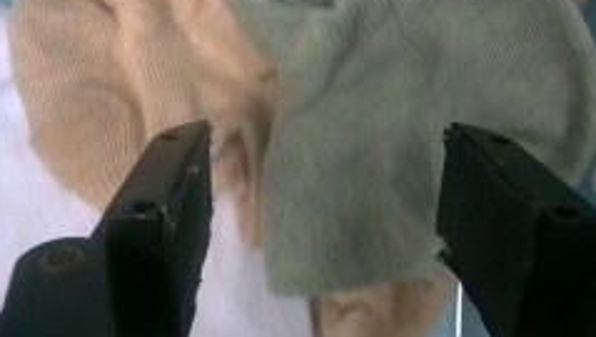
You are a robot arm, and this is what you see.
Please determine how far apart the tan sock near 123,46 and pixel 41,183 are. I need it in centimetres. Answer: ~3.8 cm
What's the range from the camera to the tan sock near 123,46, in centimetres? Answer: ~12.7 cm
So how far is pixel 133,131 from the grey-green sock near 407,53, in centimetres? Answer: ~6.4 cm
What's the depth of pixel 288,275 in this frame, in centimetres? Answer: ~11.7 cm
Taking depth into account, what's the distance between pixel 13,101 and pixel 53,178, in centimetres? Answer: ~2.2 cm
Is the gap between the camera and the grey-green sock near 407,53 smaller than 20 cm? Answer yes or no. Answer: yes
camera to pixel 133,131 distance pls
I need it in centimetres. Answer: ~12.3 cm
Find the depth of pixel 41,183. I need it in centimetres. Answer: ~12.7 cm
